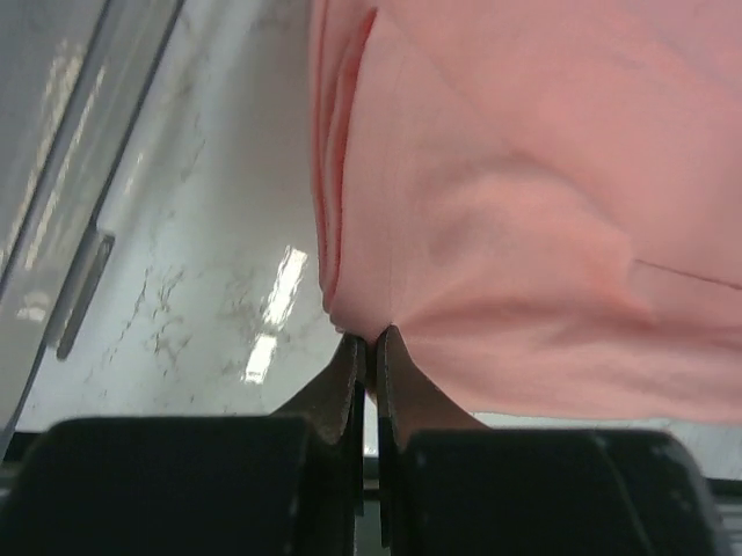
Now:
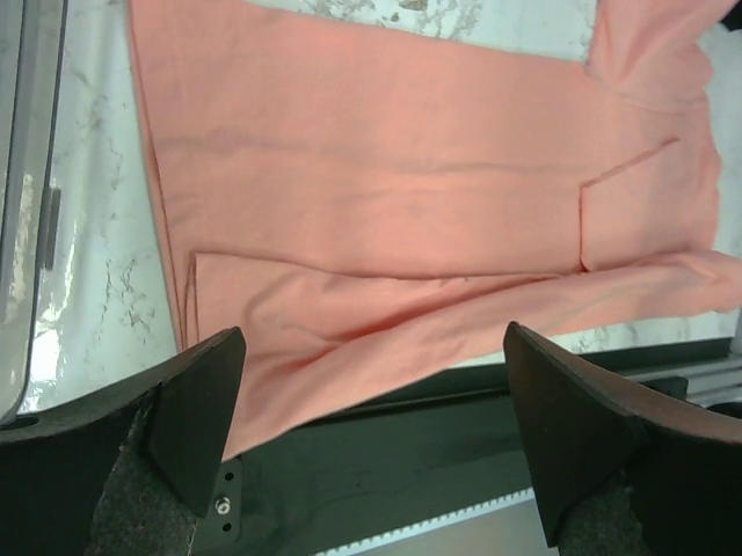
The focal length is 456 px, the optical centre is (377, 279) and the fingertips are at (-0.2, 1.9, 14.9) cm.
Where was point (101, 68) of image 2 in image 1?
[213, 16]
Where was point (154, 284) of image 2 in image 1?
[199, 308]
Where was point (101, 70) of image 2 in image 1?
[213, 18]
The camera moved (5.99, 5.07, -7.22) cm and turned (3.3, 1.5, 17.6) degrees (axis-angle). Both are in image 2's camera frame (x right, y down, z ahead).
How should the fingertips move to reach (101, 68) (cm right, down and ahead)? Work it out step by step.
Match in image 1: (213, 16)
Lens distortion: small
Corrected for the turn = (213, 16) rotated by (-3.3, -1.5, -17.6) degrees = (137, 109)
Shift in y = 109 - 68 = 41 px
Pixels from centre = 109 - 279 = -170 px
Depth = (focal length * move down - pixels from centre * move ahead) / shift = (456 * 5.07 - (-170) * (-7.22)) / 41 = (2311.92 - 1227.4) / 41 = 1084.52 / 41 = 26.5 cm
Right of the camera ≈ -16.3 cm
Down from the camera ≈ -12.5 cm
From the fingertips = (right, down, depth) - fingertips = (-16.3, -12.5, 26.5) - (-0.2, 1.9, 14.9) = (-16.1, -14.4, 11.6) cm
Between the fingers? no
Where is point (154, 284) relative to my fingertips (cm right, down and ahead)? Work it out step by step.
Match in image 1: (199, 308)
Lens distortion: small
Corrected for the turn = (199, 308) rotated by (-3.3, -1.5, -17.6) degrees = (205, 390)
Shift in y = 390 - 284 = 106 px
Pixels from centre = 390 - 279 = 111 px
Depth = (focal length * move down - pixels from centre * move ahead) / shift = (456 * 5.07 - 111 * (-7.22)) / 106 = (2311.92 - (-801.42)) / 106 = 3113.34 / 106 = 29.4 cm
Right of the camera = (x - centre x) * depth / focal length = (154 - 377) * 29.4 / 456 = -14.4 cm
Down from the camera = (y - centre y) * depth / focal length = (284 - 279) * 29.4 / 456 = 0.3 cm
From the fingertips = (right, down, depth) - fingertips = (-14.4, 0.3, 29.4) - (-0.2, 1.9, 14.9) = (-14.2, -1.6, 14.5) cm
Between the fingers? no
